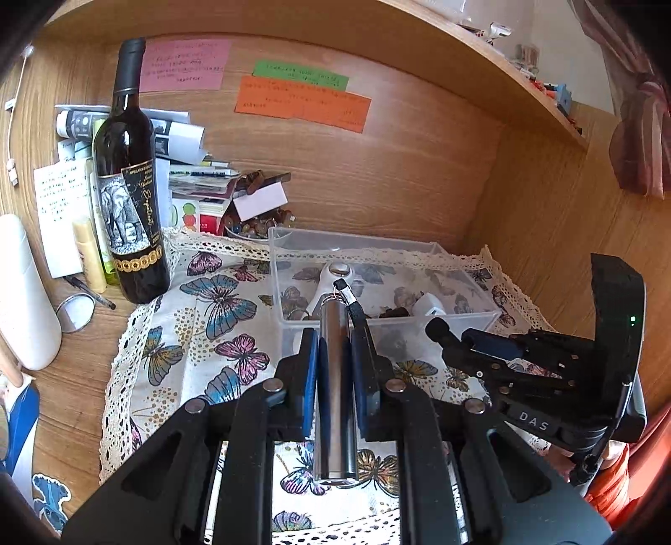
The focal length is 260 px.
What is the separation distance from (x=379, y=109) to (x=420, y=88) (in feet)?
0.296

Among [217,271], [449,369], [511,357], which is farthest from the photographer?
[217,271]

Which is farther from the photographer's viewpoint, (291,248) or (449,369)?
(291,248)

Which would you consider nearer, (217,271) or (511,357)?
(511,357)

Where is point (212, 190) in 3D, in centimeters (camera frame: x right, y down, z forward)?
(-14.8, -9.7, 27.6)

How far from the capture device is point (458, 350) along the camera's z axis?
0.580ft

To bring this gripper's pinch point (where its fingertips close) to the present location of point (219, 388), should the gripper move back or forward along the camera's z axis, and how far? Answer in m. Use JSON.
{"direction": "forward", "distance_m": 0.059}

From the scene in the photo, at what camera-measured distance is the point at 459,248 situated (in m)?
0.578

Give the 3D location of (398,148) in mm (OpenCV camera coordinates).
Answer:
(111, -217, 411)

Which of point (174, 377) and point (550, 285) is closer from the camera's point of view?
point (174, 377)

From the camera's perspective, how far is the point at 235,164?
0.361 metres

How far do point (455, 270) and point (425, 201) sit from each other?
210 millimetres

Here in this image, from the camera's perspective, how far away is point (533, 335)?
171 mm

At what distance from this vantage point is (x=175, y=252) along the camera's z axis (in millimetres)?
291

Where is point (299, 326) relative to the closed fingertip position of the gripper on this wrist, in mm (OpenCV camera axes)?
(-26, 6, 53)

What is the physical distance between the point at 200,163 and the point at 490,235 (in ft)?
1.810

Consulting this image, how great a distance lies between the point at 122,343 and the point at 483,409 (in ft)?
0.978

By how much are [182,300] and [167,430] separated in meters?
0.235

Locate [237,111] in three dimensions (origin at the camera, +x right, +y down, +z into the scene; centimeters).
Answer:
(-14.7, -23.8, 31.1)

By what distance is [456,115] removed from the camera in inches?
15.20

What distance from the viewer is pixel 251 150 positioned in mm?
356

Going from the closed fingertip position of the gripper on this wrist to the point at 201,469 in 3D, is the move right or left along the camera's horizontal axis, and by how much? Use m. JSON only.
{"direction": "left", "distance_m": 0.034}

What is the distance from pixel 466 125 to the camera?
400mm

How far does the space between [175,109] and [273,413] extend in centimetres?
42.0

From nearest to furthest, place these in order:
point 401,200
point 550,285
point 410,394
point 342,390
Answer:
point 410,394
point 342,390
point 550,285
point 401,200

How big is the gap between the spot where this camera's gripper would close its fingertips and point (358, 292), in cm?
22.6

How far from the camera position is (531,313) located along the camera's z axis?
370 mm
